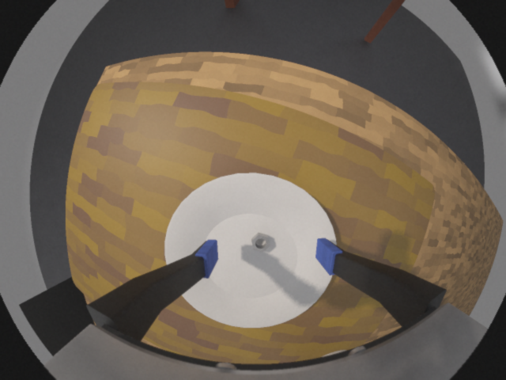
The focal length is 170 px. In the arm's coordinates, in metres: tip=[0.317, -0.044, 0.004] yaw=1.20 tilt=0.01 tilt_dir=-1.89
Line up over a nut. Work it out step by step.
Nut: at (260, 247)
Going straight down, the gripper lands at: (266, 241)
Gap right in the picture ≈ -0.006 m
Gap up in the picture ≈ -0.008 m
Picture right, in the arm's axes = (cos(yaw), sin(yaw)) = (cos(1.20), sin(1.20)) = (0.362, 0.932)
Picture up, in the arm's axes = (-sin(yaw), cos(yaw)) = (-0.932, 0.362)
Move = gap right × picture right + gap up × picture up = -0.006 × (0.362, 0.932) + (-0.008) × (-0.932, 0.362) = (0.005, -0.008) m
Target = tip + move = (0.317, -0.044) + (0.005, -0.008) = (0.322, -0.052) m
Distance to move = √(0.005² + (-0.008)²) = 0.009 m
Lined up to begin with (within 0.02 m)? 0.009 < 0.02, so yes
